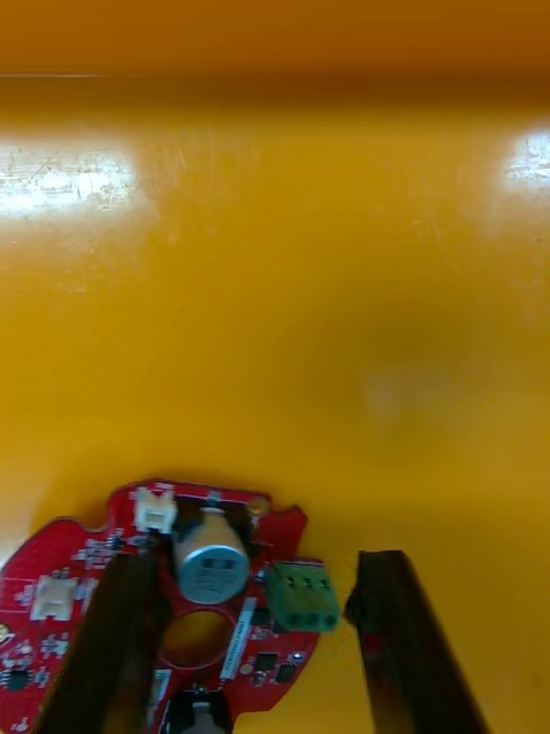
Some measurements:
Can the hand, opened 3.5cm, get around the green block? yes
what depth is the red circuit board at
Report lengths in cm. The depth is 11.5cm.
depth of the green block
Report lengths in cm. The green block sits about 11.3cm away.
